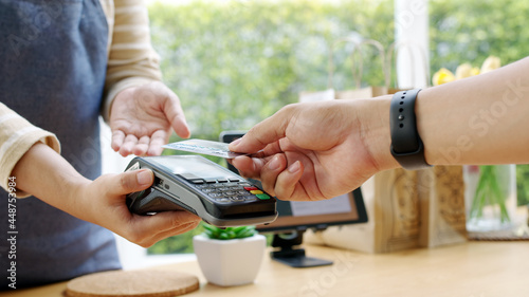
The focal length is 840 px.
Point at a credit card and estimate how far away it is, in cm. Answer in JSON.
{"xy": [204, 148], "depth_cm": 79.9}
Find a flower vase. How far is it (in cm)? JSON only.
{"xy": [490, 197], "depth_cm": 132.8}
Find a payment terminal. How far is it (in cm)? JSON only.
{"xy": [201, 191], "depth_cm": 72.5}
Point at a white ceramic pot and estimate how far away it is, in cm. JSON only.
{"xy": [230, 259], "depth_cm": 95.5}
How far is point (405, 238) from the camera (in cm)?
120.4
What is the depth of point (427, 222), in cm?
121.6
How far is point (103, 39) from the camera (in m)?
1.016
